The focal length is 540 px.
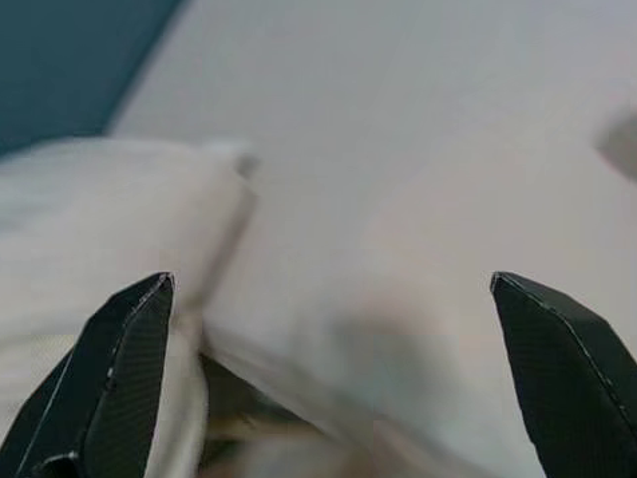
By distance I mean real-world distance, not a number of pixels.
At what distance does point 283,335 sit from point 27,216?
197 mm

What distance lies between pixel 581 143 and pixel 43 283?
0.362 meters

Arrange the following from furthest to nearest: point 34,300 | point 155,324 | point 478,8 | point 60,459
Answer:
point 478,8 → point 34,300 → point 155,324 → point 60,459

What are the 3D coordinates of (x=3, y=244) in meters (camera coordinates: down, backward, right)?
(0.004, -0.349, -0.210)

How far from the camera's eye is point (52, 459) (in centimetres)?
6.5

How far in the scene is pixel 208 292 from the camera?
0.411 meters

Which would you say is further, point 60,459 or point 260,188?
point 260,188

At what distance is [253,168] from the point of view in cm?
46.3

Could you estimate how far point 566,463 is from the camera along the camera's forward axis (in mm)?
87

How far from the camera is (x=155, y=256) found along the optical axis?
0.431 metres

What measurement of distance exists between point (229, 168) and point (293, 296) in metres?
0.150

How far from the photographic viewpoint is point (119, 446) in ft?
0.258

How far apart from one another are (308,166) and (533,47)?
0.643 ft

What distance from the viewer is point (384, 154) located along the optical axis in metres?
0.417

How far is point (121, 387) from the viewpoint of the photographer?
80 millimetres

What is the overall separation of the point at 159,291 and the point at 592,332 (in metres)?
0.075

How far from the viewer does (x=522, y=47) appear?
42.7 cm

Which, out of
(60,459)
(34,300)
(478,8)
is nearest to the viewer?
(60,459)

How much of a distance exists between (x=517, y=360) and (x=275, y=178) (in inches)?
14.01

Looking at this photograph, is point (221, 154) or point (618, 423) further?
point (221, 154)

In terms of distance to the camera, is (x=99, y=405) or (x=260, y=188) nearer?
(x=99, y=405)

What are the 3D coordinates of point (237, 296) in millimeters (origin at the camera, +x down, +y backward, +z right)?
(42, -400, -60)

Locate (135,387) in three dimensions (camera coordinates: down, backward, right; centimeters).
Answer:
(2.4, -8.6, -2.9)
